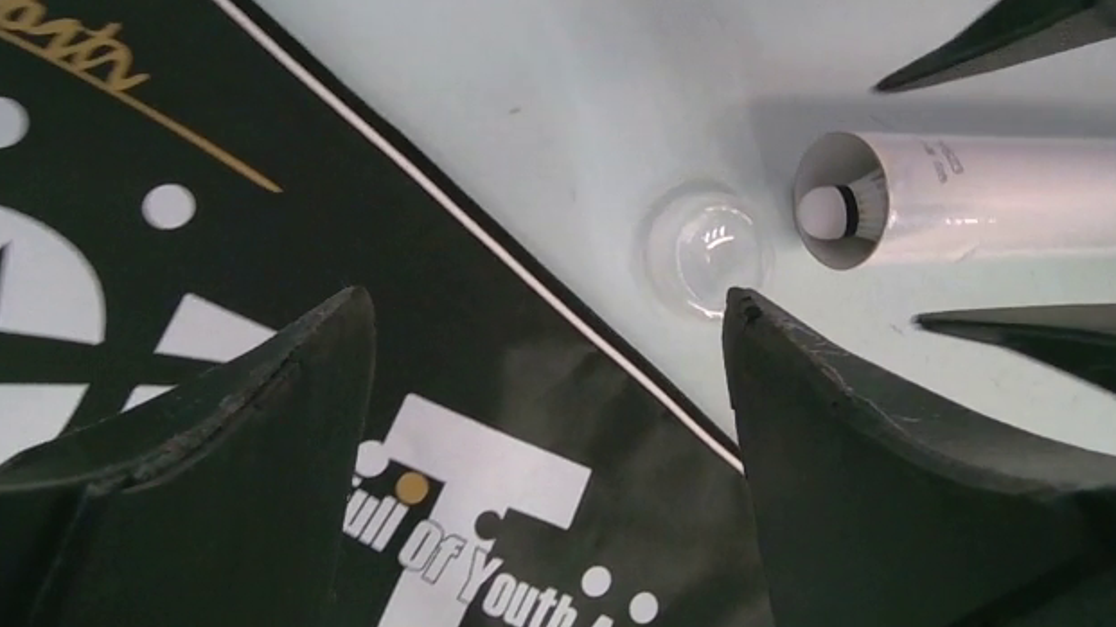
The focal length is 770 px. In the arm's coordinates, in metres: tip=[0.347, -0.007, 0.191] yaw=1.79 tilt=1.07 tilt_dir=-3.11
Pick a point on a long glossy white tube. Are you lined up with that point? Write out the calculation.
Long glossy white tube: pixel (987, 194)
Where the gripper would land if lowered vertically: (417, 317)
Gap right in the image ≈ 0.254 m
Gap up in the image ≈ 0.055 m
Image right, in the arm's axes = (cos(yaw), sin(yaw)) = (cos(1.79), sin(1.79)) = (-0.217, 0.976)
Image up, in the arm's axes = (-sin(yaw), cos(yaw)) = (-0.976, -0.217)
Move = gap right * image right + gap up * image up = 0.254 * (-0.217, 0.976) + 0.055 * (-0.976, -0.217) = (-0.109, 0.236) m
New position = tip + move = (0.347, -0.007) + (-0.109, 0.236) = (0.238, 0.229) m
Length of the move = sqrt((-0.109)^2 + 0.236^2) = 0.260 m
Lined up (within 0.02 m)? 0.260 >= 0.02, so no
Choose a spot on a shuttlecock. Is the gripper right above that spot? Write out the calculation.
Shuttlecock: pixel (840, 212)
Where the gripper would land if lowered vertically: (417, 317)
Gap right in the image ≈ 0.198 m
Gap up in the image ≈ 0.049 m
Image right, in the arm's axes = (cos(yaw), sin(yaw)) = (cos(1.79), sin(1.79)) = (-0.217, 0.976)
Image up, in the arm's axes = (-sin(yaw), cos(yaw)) = (-0.976, -0.217)
Move = gap right * image right + gap up * image up = 0.198 * (-0.217, 0.976) + 0.049 * (-0.976, -0.217) = (-0.091, 0.183) m
New position = tip + move = (0.347, -0.007) + (-0.091, 0.183) = (0.256, 0.176) m
Length of the move = sqrt((-0.091)^2 + 0.183^2) = 0.204 m
Lined up (within 0.02 m)? 0.204 >= 0.02, so no
